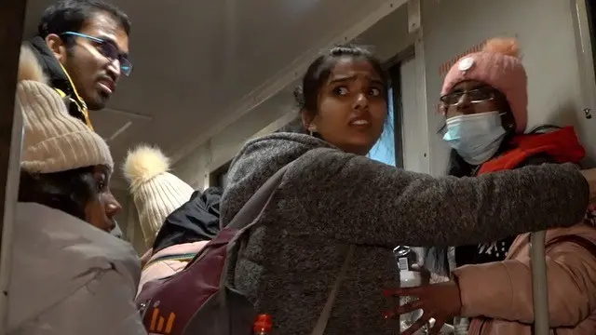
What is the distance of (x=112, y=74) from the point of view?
1.91 m

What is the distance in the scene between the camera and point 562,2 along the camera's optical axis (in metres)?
1.70

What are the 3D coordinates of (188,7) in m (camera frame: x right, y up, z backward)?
(-0.42, 0.61, -2.47)

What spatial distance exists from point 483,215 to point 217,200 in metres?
0.97

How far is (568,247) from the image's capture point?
3.84 ft

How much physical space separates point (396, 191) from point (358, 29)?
1.67m

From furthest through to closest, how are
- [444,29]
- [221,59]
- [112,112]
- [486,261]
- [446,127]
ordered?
[112,112] → [221,59] → [444,29] → [446,127] → [486,261]

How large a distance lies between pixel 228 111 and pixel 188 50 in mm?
673

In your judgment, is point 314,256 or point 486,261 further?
point 486,261

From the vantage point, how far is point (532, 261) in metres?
0.97

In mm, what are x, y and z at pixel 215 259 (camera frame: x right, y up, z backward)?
(-130, -145, -1021)

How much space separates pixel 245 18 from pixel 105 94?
0.84 metres

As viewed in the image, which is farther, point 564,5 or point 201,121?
point 201,121

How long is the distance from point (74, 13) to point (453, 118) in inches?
45.1

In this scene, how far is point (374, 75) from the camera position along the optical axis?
4.38 ft

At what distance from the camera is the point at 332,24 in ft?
8.53

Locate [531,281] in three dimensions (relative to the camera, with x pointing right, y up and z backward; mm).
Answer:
(379, -185, -1050)

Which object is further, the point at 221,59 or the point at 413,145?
the point at 221,59

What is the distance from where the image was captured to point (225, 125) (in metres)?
3.50

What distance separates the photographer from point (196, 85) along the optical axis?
3111 millimetres

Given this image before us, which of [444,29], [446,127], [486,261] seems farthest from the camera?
[444,29]

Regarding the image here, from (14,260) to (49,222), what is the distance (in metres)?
0.07

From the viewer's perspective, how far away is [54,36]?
6.12ft
